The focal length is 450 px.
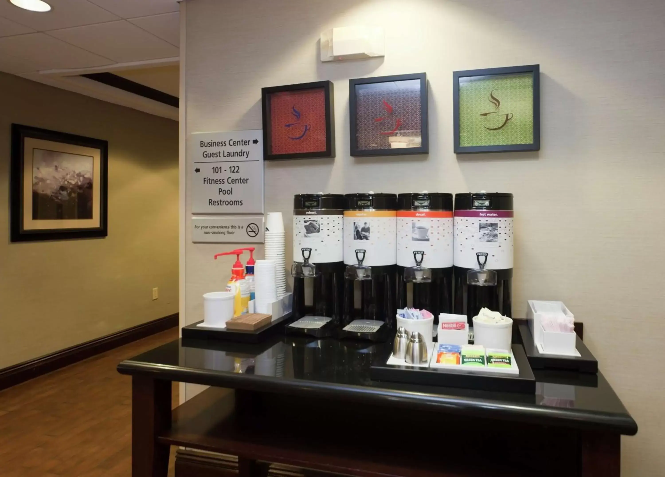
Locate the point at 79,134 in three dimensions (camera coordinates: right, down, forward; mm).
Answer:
(-2048, -838, 3658)

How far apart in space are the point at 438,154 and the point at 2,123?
10.0 feet

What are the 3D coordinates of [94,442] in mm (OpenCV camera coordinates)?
(-1285, 1096, 2438)

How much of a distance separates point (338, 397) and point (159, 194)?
4003 millimetres

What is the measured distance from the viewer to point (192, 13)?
197 centimetres

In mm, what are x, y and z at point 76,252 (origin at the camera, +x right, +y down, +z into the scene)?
(-2081, 116, 3672)

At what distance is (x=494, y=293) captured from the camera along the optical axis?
140 centimetres

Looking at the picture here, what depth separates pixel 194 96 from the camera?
198 cm

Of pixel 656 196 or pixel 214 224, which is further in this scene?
pixel 214 224

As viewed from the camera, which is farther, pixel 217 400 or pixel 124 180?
pixel 124 180

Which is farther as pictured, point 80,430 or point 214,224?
point 80,430

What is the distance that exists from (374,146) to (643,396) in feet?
4.08

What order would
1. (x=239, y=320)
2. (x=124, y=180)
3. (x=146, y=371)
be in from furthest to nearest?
(x=124, y=180) → (x=239, y=320) → (x=146, y=371)

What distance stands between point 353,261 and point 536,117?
0.79 meters

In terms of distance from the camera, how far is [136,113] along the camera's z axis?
4.25 m

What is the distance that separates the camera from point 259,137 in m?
1.88

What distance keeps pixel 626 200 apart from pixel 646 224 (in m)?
0.10

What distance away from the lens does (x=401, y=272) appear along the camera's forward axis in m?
1.49

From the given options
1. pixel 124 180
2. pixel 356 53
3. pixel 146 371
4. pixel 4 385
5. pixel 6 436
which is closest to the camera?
pixel 146 371

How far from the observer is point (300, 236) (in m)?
1.54

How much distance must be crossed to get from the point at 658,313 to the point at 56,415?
10.3ft

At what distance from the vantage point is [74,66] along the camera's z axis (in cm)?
294

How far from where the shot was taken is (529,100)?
5.03ft
